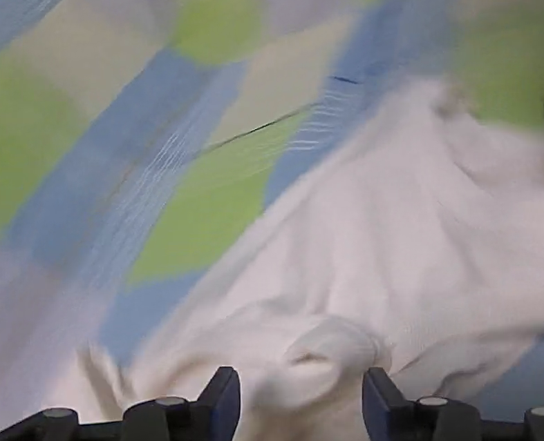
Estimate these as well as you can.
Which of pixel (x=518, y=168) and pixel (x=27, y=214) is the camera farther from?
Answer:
My answer is pixel (x=27, y=214).
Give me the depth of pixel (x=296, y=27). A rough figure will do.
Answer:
It's about 65 cm away.
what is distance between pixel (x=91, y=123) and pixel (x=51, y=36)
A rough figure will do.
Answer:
I get 15 cm.
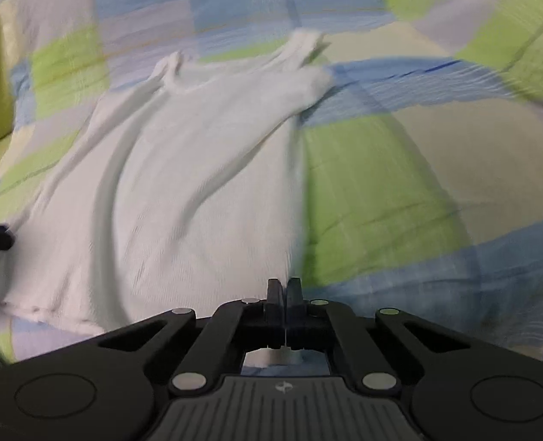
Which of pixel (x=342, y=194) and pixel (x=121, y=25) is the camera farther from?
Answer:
My answer is pixel (x=121, y=25).
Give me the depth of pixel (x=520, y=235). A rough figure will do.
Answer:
It's about 19 cm away.
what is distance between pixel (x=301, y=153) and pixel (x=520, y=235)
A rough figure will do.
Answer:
I get 19 cm.
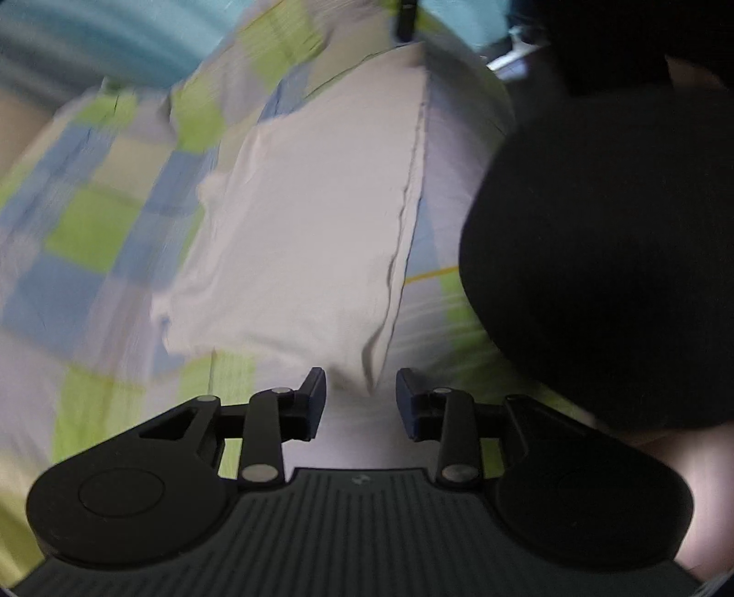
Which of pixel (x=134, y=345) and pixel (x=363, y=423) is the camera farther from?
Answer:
My answer is pixel (x=134, y=345).
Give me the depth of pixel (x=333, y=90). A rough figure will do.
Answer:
It's about 36 cm away.
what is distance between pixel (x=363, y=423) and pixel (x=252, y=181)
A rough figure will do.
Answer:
I get 34 cm.
